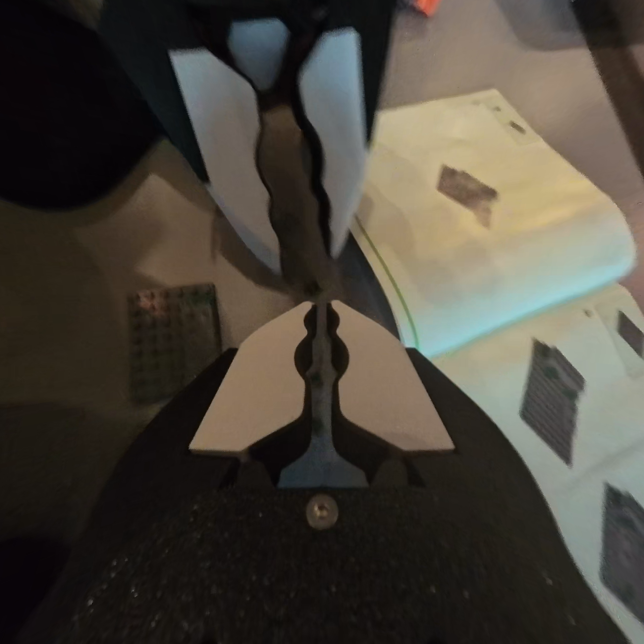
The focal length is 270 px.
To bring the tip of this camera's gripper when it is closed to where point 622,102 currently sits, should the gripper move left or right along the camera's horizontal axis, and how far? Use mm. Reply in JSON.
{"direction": "right", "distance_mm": 276}

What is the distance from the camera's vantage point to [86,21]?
20.5 centimetres

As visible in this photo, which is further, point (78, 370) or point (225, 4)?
point (78, 370)

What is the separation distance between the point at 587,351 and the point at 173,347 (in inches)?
10.47

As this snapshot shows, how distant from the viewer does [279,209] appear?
18.7 cm

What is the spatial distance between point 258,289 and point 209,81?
10.0cm

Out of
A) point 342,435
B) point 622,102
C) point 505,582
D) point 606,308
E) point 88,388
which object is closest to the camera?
point 505,582

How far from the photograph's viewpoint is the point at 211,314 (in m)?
0.153

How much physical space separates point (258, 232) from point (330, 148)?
50 mm

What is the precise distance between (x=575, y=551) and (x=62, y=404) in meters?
0.298

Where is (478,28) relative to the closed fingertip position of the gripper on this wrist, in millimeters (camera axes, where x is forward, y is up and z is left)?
(106, 263, -145)

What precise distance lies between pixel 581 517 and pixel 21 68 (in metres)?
0.434

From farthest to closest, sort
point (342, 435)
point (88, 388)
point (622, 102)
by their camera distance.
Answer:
point (622, 102) > point (88, 388) > point (342, 435)

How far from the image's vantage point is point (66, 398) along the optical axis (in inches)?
5.78

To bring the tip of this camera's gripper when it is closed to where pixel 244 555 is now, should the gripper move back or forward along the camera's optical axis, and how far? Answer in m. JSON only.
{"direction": "back", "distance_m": 0.100}

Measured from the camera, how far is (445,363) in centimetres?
17.0

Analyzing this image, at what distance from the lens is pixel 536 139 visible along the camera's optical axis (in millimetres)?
213

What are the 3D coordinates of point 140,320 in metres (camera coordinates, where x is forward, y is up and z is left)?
(0.160, 0.001, 0.107)

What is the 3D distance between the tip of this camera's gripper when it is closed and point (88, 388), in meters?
0.137

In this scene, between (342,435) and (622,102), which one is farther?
(622,102)

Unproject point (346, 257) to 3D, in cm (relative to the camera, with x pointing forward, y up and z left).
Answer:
(18.4, 4.4, -1.7)

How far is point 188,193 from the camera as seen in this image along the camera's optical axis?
183mm

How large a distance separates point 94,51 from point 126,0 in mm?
152

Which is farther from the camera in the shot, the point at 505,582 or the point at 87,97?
the point at 87,97

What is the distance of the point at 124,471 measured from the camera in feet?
0.195

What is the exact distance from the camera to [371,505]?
5.0 cm

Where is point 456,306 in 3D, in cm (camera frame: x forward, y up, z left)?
(16.2, 0.9, -8.1)
